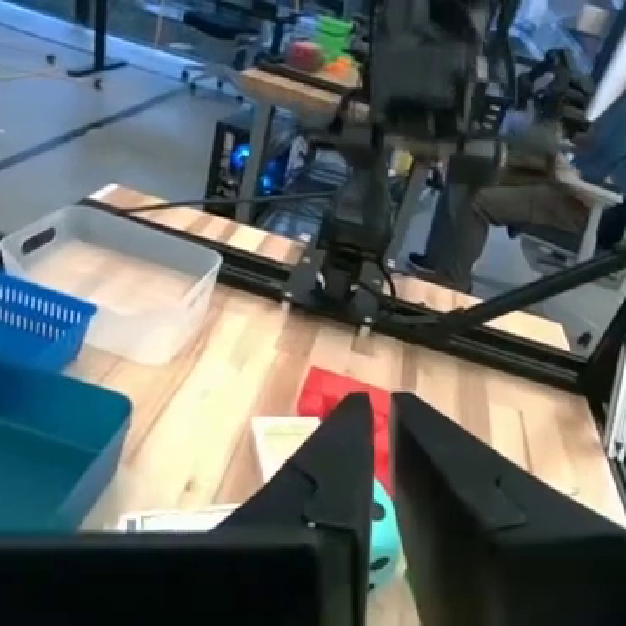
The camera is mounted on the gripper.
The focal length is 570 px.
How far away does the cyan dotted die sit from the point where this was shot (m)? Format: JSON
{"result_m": 0.389}
